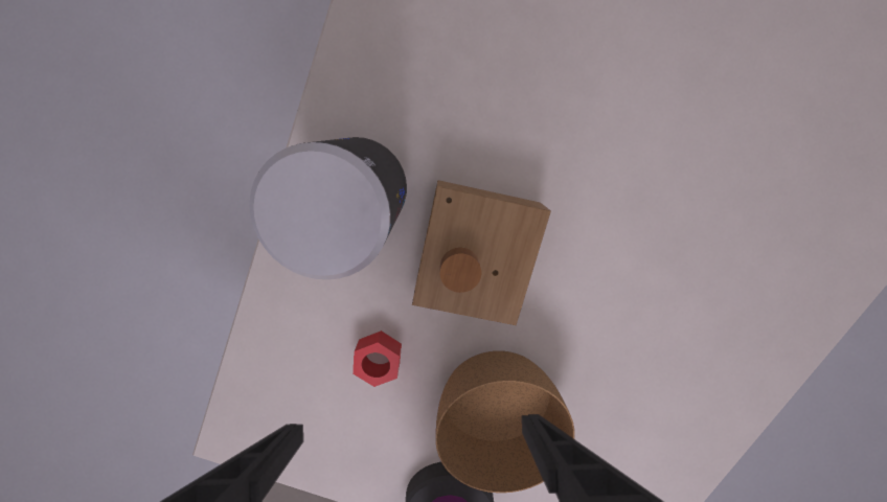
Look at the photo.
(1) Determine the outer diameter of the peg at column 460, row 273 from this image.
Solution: Approx. 3.0 cm
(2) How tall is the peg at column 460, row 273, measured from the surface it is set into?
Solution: Approx. 1.5 cm
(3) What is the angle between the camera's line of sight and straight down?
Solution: Approx. 18°
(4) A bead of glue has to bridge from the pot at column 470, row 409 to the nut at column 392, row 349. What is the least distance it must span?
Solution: Approx. 4.1 cm
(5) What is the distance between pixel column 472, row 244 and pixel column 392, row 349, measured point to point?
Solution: Approx. 11.9 cm
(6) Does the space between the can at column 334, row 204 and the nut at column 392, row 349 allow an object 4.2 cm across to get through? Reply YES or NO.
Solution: YES
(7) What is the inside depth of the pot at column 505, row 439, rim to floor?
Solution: Approx. 5.0 cm
